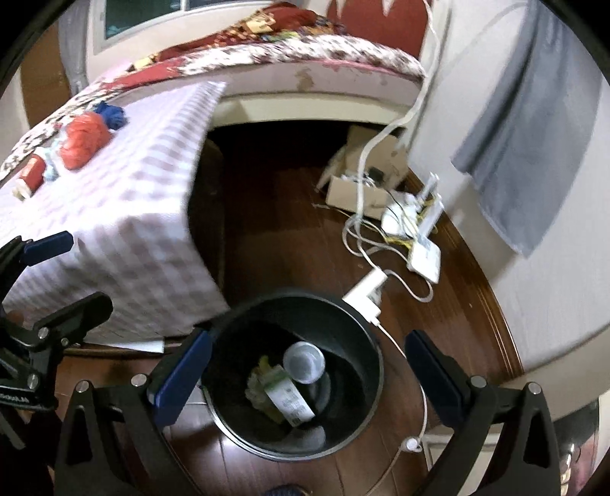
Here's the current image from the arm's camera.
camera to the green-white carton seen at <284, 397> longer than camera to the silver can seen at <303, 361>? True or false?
False
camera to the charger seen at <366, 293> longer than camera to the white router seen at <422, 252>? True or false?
False
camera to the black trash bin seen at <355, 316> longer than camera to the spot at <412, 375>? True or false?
False
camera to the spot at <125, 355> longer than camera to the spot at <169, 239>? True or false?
True
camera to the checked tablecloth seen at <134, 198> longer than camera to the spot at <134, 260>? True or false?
False
